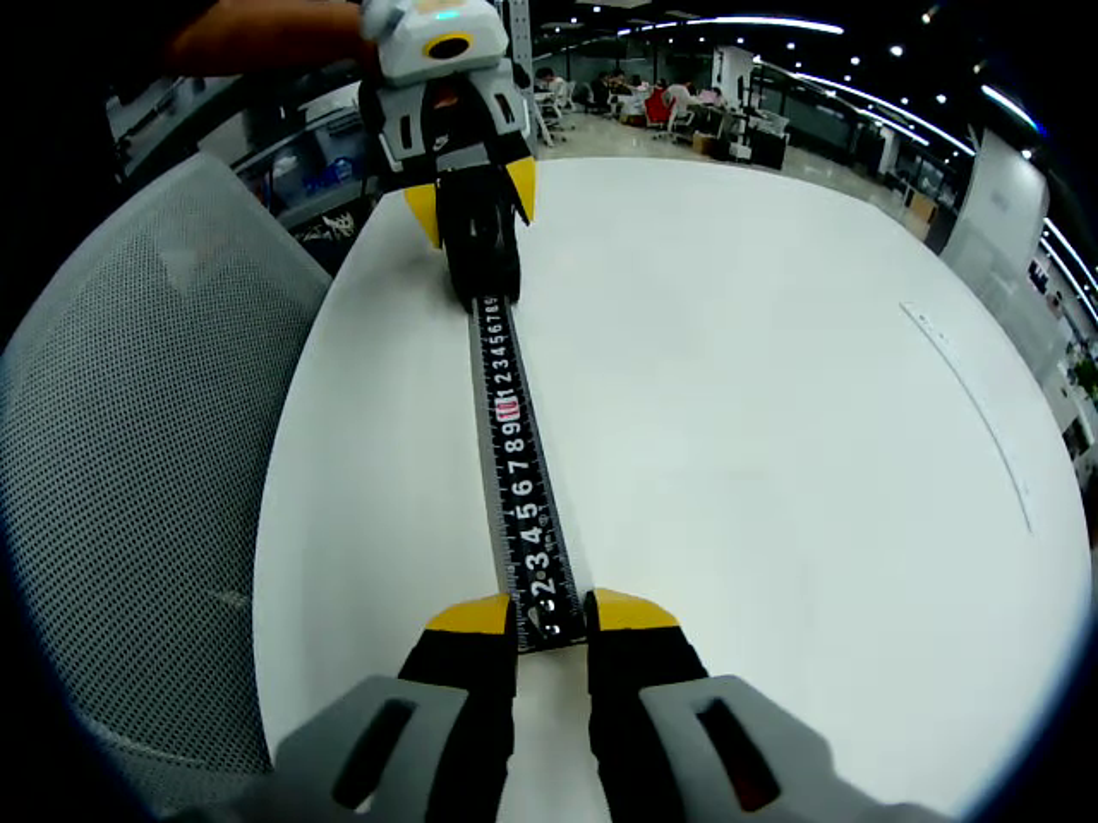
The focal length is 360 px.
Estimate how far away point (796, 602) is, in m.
0.114
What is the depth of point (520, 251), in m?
0.275
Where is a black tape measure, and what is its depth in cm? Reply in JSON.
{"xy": [524, 522], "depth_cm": 13.0}
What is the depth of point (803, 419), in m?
0.167
